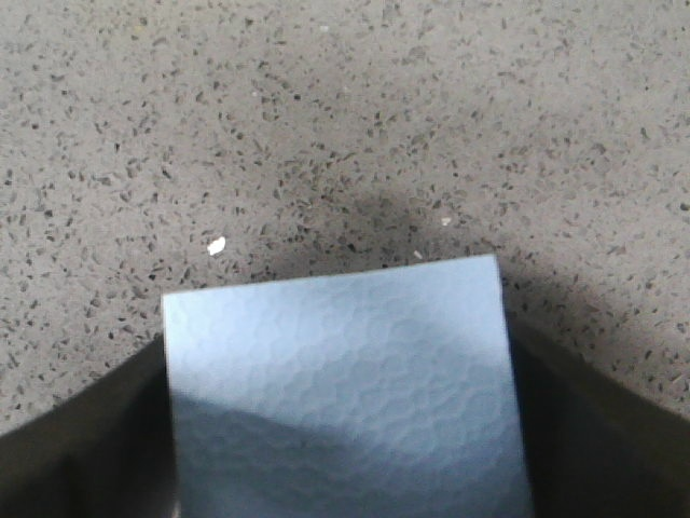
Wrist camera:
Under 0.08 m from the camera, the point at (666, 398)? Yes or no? No.
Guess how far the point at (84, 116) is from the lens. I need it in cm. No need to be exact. Its depth is about 16 cm.
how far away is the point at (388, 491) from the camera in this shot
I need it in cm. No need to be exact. 9 cm.
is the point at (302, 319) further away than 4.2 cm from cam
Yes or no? Yes.
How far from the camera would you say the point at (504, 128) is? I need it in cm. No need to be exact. It's roughly 16 cm from the lens.
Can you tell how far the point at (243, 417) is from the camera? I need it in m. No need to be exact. 0.09 m, roughly.
